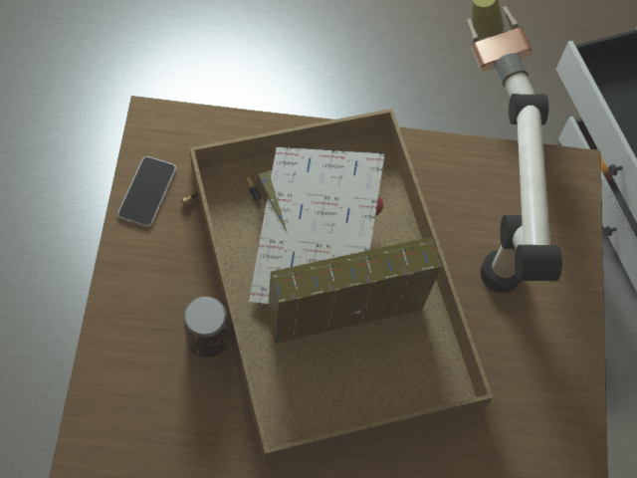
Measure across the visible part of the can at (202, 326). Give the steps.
True span ≈ 7.1 cm
Endpoints: (184, 328), (226, 325)
Span in the image = √((226 - 184)² + (328 - 325)²) = 42 px
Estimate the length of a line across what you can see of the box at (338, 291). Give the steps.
True span ≈ 30.3 cm
Endpoints: (268, 308), (440, 269)
Span in the image = √((440 - 268)² + (308 - 269)²) = 176 px
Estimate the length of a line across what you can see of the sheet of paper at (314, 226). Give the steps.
True span ≈ 20.7 cm
Endpoints: (264, 218), (371, 236)
Span in the image = √((371 - 264)² + (236 - 218)²) = 109 px
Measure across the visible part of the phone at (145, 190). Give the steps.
True span ≈ 7.0 cm
Endpoints: (130, 184), (163, 198)
Span in the image = √((163 - 130)² + (198 - 184)²) = 36 px
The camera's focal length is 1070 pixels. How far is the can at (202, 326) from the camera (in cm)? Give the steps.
Distance = focal length · true span / span in the image = 1070 · 7.1 / 42 = 180.9 cm
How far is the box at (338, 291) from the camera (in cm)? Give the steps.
Distance = focal length · true span / span in the image = 1070 · 30.3 / 176 = 184.2 cm
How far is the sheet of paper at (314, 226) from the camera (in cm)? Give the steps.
Distance = focal length · true span / span in the image = 1070 · 20.7 / 109 = 203.2 cm
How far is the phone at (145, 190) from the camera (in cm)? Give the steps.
Distance = focal length · true span / span in the image = 1070 · 7.0 / 36 = 208.1 cm
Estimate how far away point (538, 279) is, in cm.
172.7
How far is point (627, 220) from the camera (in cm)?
278.7
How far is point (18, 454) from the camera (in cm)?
254.6
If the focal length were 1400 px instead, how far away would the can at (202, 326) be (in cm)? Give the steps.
Distance = focal length · true span / span in the image = 1400 · 7.1 / 42 = 236.7 cm
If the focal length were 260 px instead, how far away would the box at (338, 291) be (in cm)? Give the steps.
Distance = focal length · true span / span in the image = 260 · 30.3 / 176 = 44.8 cm
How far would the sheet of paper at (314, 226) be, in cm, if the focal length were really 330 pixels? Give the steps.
Distance = focal length · true span / span in the image = 330 · 20.7 / 109 = 62.7 cm
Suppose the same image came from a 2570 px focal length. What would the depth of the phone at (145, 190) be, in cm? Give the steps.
Distance = focal length · true span / span in the image = 2570 · 7.0 / 36 = 499.7 cm
